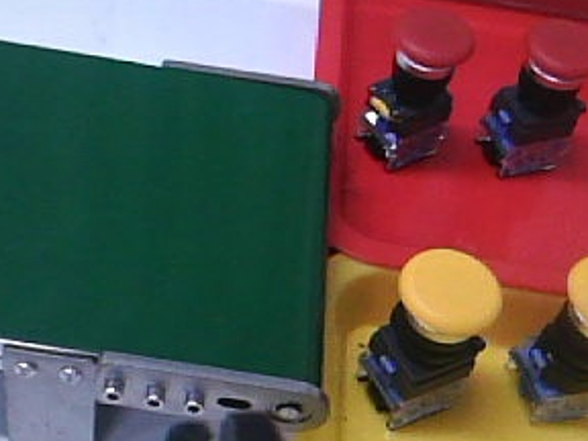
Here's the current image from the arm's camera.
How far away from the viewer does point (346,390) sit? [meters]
0.422
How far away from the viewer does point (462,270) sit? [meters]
0.375
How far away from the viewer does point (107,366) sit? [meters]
0.338
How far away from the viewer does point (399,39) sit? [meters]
0.460
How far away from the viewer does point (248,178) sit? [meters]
0.400
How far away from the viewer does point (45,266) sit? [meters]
0.356
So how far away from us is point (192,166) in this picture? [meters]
0.399
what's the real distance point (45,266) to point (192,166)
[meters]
0.075
